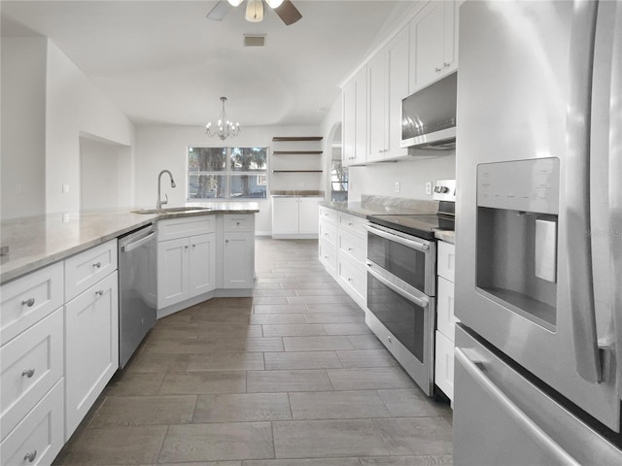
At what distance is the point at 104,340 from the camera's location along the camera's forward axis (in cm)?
204

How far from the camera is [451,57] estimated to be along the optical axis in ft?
8.82

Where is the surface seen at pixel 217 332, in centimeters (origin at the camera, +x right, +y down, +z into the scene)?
(-68, 73, 318)

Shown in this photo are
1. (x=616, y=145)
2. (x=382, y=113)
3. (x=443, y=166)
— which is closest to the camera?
(x=616, y=145)

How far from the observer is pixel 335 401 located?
2135mm

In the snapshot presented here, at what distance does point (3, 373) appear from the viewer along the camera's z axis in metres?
1.16

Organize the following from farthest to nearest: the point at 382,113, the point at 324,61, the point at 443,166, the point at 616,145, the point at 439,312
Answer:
the point at 324,61
the point at 382,113
the point at 443,166
the point at 439,312
the point at 616,145

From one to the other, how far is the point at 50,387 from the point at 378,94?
3746 mm

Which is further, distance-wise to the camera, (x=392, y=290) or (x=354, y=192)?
(x=354, y=192)

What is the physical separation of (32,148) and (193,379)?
146 inches

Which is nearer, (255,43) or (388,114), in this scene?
(388,114)

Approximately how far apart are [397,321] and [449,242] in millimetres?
805

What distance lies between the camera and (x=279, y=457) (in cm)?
168

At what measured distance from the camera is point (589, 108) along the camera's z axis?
0.67m

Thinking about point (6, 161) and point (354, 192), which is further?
point (354, 192)

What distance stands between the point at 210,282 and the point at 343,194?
267 inches

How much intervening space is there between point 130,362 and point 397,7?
12.1 feet

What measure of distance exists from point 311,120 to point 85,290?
7.98m

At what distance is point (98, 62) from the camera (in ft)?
17.9

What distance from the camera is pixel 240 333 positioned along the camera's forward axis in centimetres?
316

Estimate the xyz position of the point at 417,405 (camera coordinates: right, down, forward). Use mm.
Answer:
(514, 833, 2104)

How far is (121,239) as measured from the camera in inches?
92.3

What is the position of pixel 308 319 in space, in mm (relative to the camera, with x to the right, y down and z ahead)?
(-20, 704, 3523)
